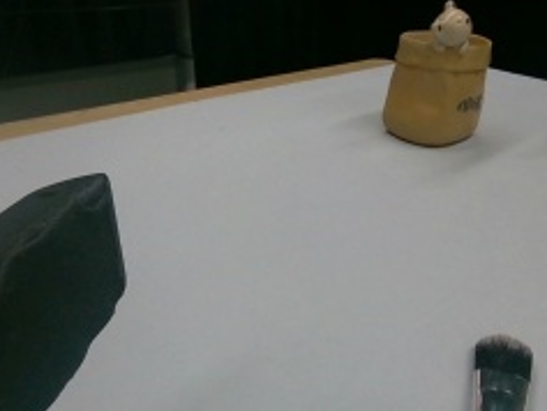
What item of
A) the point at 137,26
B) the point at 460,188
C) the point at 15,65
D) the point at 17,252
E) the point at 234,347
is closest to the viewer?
the point at 17,252

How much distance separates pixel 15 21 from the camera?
173.1cm

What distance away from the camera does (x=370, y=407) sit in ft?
0.572

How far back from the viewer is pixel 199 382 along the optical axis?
7.41 inches

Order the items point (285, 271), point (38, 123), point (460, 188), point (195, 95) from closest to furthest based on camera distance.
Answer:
point (285, 271), point (460, 188), point (38, 123), point (195, 95)

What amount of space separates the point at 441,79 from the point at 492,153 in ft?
0.240

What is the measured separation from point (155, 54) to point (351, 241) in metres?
1.997

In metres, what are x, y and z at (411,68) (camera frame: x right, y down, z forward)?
(0.107, -0.106, 0.379)

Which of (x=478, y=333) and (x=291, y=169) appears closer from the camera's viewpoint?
(x=478, y=333)

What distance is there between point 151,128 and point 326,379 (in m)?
0.300

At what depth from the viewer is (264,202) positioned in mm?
315

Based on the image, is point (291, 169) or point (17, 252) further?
point (291, 169)

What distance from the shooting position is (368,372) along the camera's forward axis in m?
0.189

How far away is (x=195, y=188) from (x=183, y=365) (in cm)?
15.5

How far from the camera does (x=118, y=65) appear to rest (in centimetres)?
194.1

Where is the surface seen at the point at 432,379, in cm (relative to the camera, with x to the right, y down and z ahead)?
(6.1, 6.7, 18.4)

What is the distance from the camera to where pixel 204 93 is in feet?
1.983

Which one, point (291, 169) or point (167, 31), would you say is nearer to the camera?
point (291, 169)

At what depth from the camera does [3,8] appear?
1705 millimetres

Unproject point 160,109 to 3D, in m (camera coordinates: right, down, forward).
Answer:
(-0.100, -0.087, 0.470)

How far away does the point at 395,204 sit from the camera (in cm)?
30.9

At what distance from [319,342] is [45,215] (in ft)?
0.489

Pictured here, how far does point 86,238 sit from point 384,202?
0.252 m
